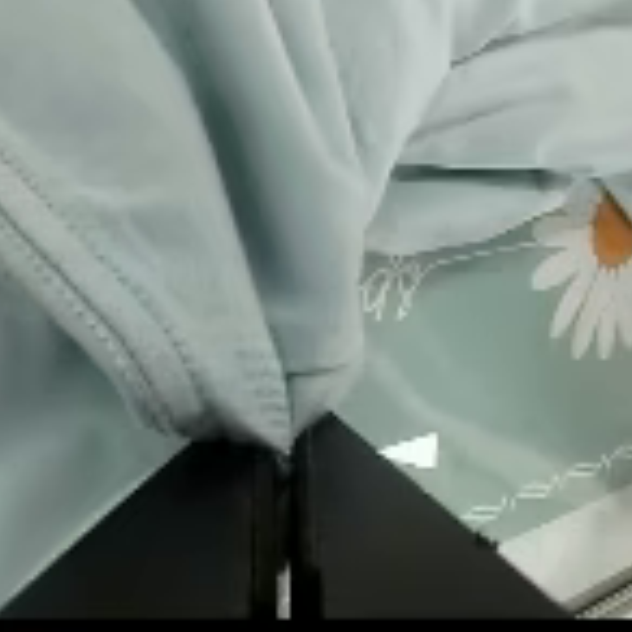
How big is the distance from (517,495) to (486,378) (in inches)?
2.35

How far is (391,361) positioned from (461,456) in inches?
2.37

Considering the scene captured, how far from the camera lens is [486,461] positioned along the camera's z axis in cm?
42.6

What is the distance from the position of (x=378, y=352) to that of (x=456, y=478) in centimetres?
7.3

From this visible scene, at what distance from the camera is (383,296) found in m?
0.373

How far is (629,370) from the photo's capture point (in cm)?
48.1

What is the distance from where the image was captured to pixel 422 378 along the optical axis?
393 millimetres

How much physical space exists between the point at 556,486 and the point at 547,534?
21 millimetres

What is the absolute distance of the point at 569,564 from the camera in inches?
18.77

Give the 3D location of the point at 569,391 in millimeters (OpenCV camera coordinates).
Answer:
(109, 33, 454)

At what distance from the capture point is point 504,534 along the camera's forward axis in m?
0.443

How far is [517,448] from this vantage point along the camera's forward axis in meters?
0.438

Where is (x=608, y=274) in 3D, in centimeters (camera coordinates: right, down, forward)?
(12.8, -1.8, 45.7)

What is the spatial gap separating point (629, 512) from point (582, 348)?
0.323 ft

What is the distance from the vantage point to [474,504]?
1.399ft

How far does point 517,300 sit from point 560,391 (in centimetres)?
5.4

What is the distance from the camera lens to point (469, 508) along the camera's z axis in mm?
426

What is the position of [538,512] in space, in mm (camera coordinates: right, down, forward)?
(96, 85, 455)
